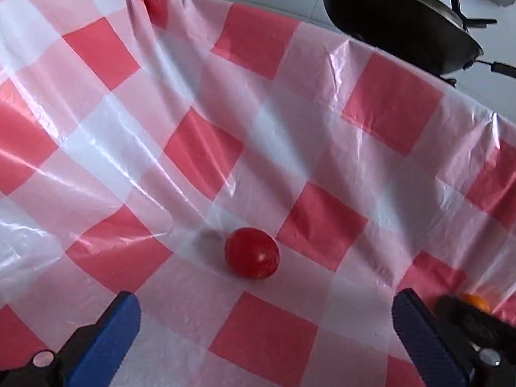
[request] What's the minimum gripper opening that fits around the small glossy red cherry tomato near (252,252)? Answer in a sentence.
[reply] The physical width of the small glossy red cherry tomato near (252,252) comes out to 38 mm.
